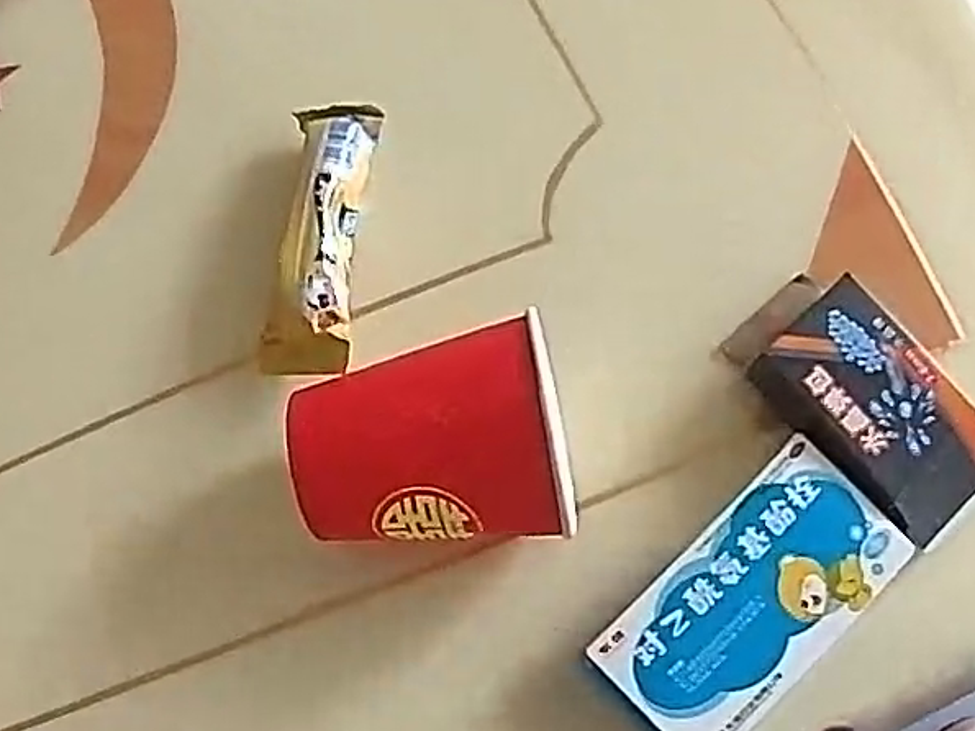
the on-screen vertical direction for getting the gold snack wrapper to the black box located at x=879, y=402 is down
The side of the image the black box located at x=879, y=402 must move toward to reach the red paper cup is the left.
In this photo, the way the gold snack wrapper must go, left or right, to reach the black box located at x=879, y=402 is right.
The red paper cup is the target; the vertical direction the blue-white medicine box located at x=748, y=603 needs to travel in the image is up.
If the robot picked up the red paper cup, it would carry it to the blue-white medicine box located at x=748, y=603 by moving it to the right in the frame.
